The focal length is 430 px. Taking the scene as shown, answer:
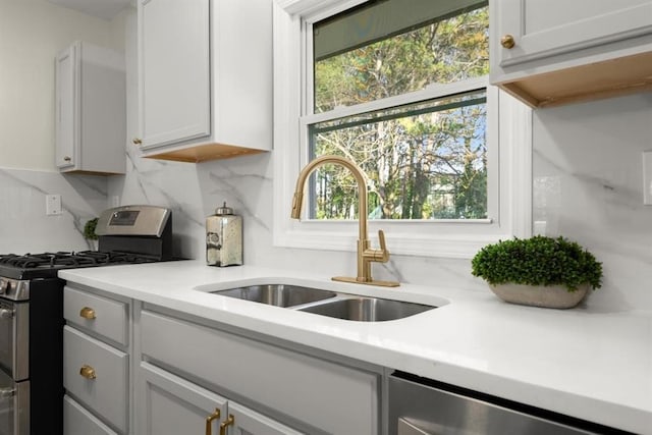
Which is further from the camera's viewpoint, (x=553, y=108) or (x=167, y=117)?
(x=167, y=117)

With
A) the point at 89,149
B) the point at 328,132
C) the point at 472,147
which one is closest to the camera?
the point at 472,147

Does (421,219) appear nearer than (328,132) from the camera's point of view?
Yes

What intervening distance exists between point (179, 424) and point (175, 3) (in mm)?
1651

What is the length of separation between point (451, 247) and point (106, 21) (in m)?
2.90

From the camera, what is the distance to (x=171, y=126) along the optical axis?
1902mm

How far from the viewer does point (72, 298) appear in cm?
168

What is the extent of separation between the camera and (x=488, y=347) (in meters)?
0.72

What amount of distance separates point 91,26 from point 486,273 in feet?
10.0

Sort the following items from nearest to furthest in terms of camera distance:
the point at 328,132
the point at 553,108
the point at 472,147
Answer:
the point at 553,108, the point at 472,147, the point at 328,132

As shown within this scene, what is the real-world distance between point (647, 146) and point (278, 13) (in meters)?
1.48

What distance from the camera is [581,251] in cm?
104

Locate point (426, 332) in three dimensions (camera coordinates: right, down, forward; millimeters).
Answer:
(189, 216, 813)

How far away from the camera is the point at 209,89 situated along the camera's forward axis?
1.72 metres

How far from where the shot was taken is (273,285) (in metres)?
1.61

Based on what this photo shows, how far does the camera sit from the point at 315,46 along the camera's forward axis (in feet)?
6.29

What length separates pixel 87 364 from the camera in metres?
1.59

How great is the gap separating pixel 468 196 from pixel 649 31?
721 millimetres

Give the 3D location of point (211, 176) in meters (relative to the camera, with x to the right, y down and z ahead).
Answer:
(-0.58, -0.21, 2.20)

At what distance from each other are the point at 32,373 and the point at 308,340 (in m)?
1.44

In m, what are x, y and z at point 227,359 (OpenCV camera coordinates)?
(-0.24, 0.34, 1.04)

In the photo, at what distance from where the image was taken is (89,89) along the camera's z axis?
262cm

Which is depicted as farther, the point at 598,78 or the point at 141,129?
the point at 141,129
